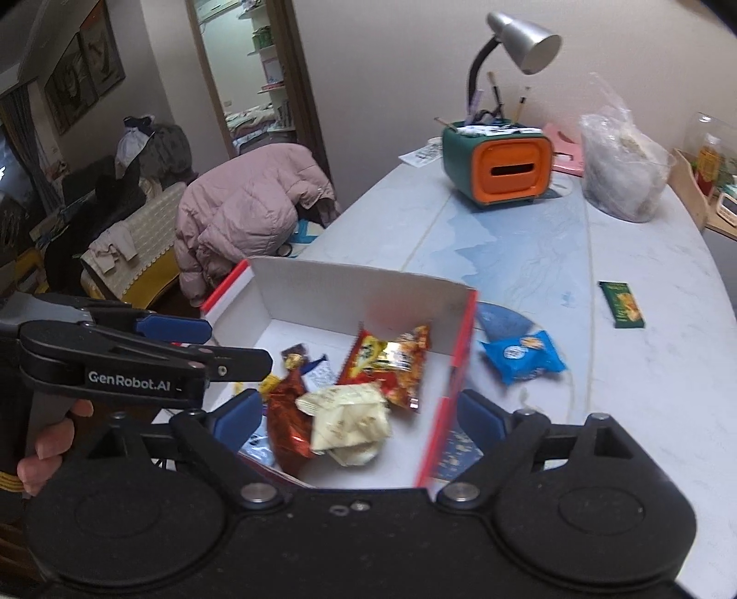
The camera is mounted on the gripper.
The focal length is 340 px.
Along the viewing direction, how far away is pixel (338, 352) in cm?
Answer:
Approx. 41.5 centimeters.
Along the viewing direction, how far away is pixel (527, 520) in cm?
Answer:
Approx. 4.5 centimeters.
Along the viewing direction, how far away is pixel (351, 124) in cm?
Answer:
Approx. 113.4 centimeters.
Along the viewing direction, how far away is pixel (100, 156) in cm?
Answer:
Approx. 206.8 centimeters.
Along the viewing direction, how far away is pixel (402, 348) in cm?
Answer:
Approx. 33.0 centimeters.
